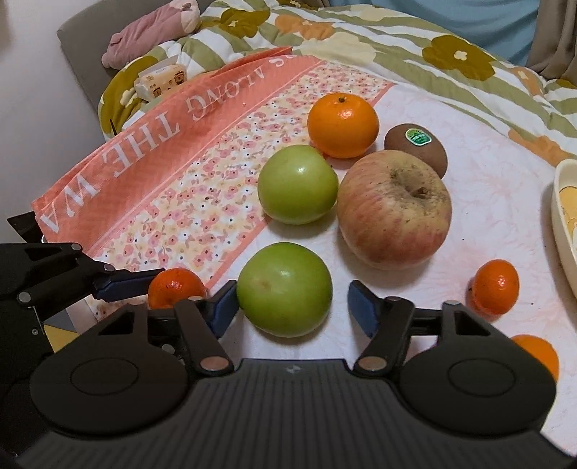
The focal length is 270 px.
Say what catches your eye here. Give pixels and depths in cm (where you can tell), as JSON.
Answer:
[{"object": "cloth-covered table", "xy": [479, 201], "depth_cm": 19.2}, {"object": "kiwi", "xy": [416, 148], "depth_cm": 18.1}, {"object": "cream dish", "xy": [562, 231]}, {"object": "large red apple", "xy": [395, 209], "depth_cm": 12.7}]

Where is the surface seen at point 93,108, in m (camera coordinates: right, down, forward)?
(-0.825, -0.472, 0.815)

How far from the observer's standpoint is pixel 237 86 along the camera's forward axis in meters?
0.296

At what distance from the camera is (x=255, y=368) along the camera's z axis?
0.184ft

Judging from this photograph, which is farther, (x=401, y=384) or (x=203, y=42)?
(x=203, y=42)

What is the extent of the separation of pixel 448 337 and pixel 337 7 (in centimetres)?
149.0

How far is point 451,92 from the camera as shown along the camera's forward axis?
56.9 centimetres

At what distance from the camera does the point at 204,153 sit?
253 millimetres

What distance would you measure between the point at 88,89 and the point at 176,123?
948 millimetres

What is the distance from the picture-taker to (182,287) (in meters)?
0.148

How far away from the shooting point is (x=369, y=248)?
0.139m

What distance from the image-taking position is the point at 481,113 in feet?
1.667

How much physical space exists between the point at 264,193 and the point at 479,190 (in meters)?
0.187

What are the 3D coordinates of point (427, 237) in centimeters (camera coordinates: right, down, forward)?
(6.9, 0.8, 12.6)

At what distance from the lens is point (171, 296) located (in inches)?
5.66

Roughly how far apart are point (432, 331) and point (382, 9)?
4.279 ft

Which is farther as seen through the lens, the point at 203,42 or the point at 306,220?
the point at 203,42

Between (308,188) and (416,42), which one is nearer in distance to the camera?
(308,188)
